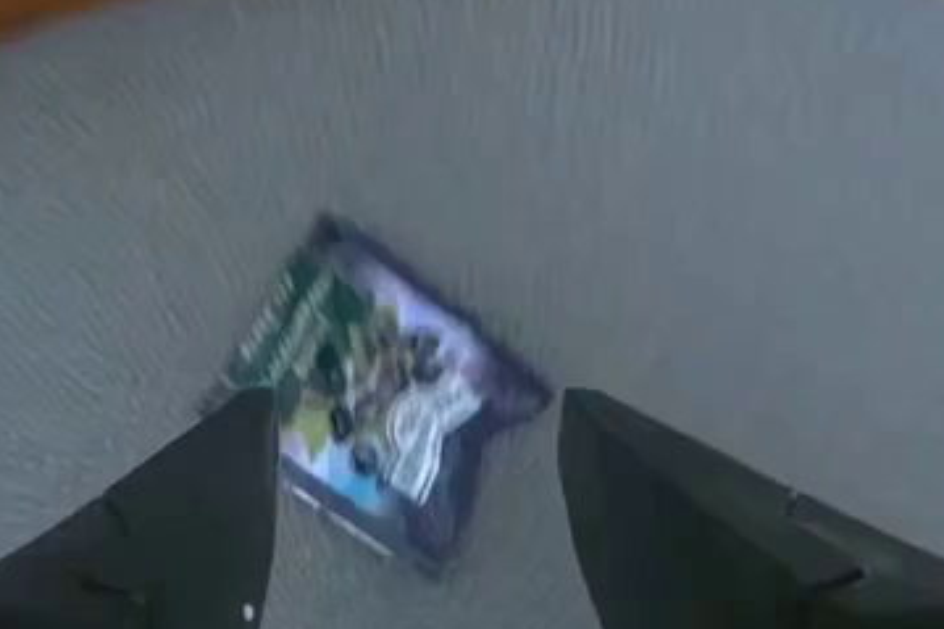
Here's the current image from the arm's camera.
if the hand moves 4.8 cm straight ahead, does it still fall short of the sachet yes
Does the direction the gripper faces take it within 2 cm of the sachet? no
